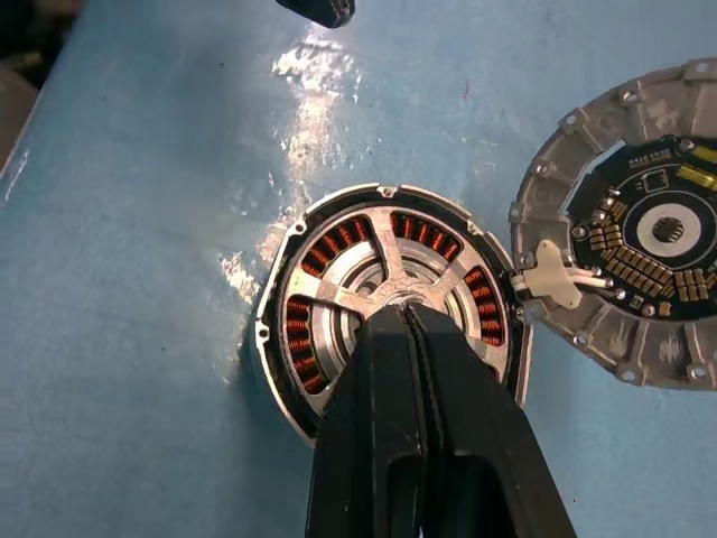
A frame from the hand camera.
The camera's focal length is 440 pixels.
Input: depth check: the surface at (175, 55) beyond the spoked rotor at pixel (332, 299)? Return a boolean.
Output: True
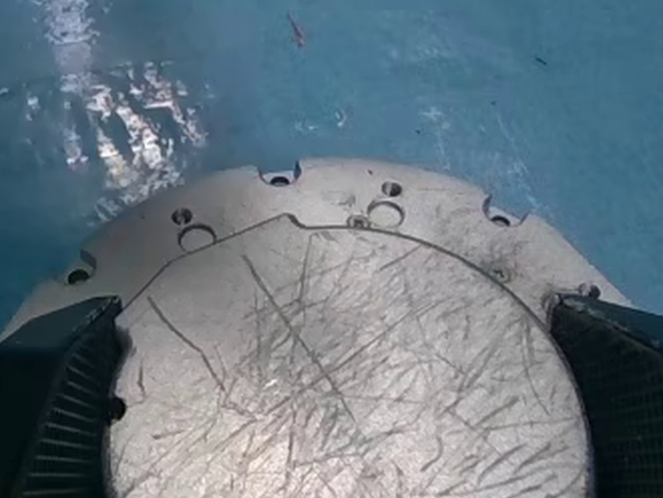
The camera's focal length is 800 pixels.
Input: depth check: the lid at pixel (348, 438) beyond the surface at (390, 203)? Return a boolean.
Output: False
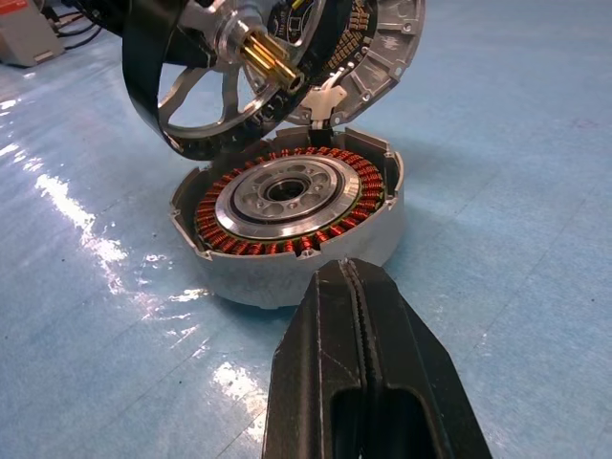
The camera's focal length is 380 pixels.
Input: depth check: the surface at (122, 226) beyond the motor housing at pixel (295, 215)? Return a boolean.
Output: True
